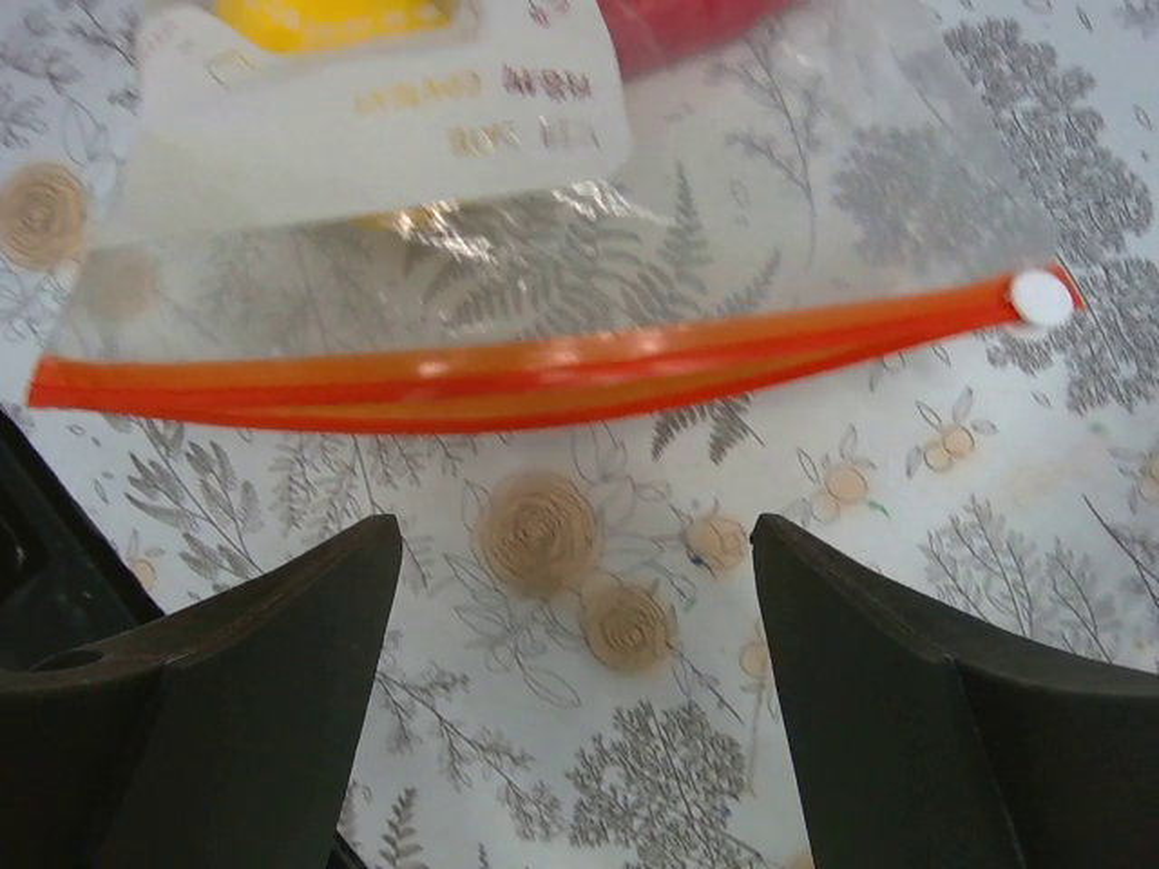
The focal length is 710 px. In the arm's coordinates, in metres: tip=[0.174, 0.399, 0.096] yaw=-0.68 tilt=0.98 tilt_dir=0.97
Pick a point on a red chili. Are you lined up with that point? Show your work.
Red chili: pixel (654, 31)
Going straight down, the gripper lands at: (603, 527)
Offset right in the image: about 0.017 m
Offset up in the image: about 0.165 m
Image right, in the arm's axes = (cos(yaw), sin(yaw)) = (cos(-0.68), sin(-0.68)) = (0.778, -0.629)
Image up, in the arm's axes = (-sin(yaw), cos(yaw)) = (0.629, 0.778)
Move = offset right * image right + offset up * image up = 0.017 * (0.778, -0.629) + 0.165 * (0.629, 0.778) = (0.117, 0.118) m
New position = tip + move = (0.174, 0.399) + (0.117, 0.118) = (0.291, 0.517) m
Length of the move = sqrt(0.117^2 + 0.118^2) = 0.166 m
Lined up (within 0.02 m)? 0.166 >= 0.02, so no
